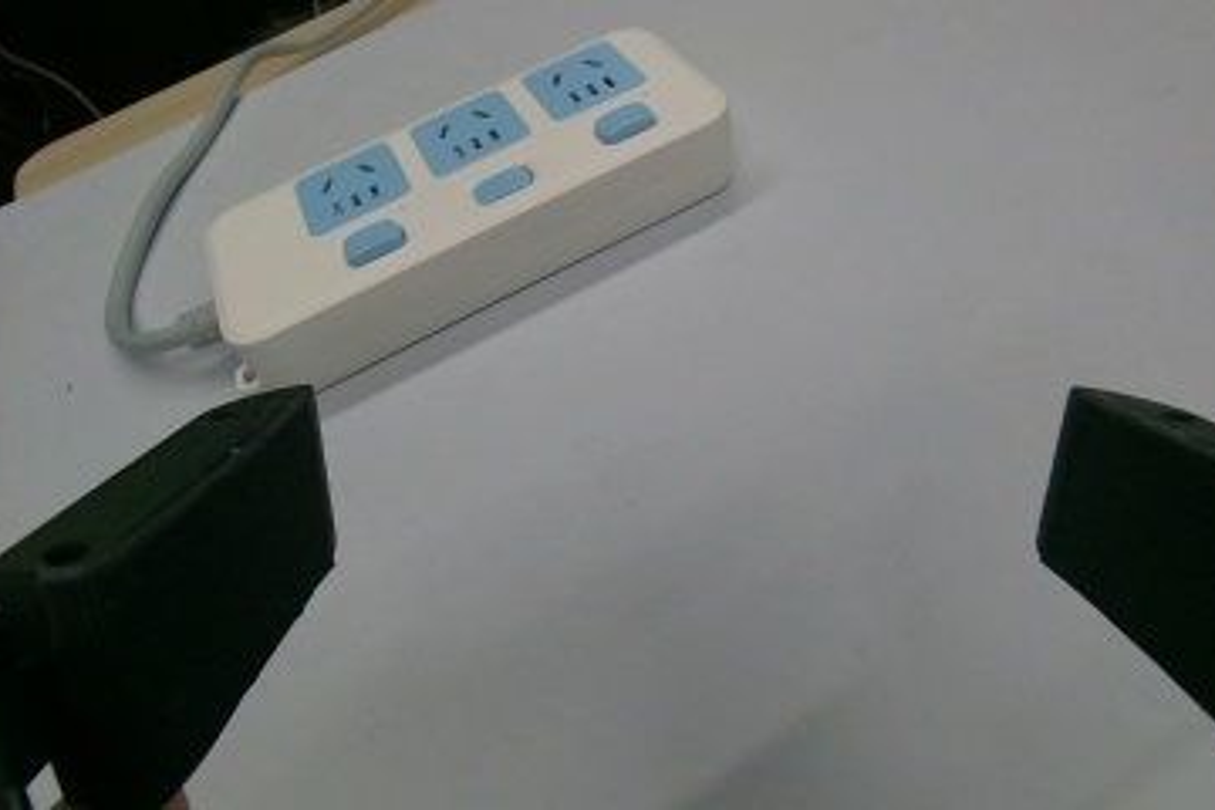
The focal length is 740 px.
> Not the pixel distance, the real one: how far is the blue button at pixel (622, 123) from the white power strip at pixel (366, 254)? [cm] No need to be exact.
8cm
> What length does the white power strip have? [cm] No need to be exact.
16cm
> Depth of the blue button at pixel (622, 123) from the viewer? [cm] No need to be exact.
22cm
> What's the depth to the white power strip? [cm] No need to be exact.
21cm
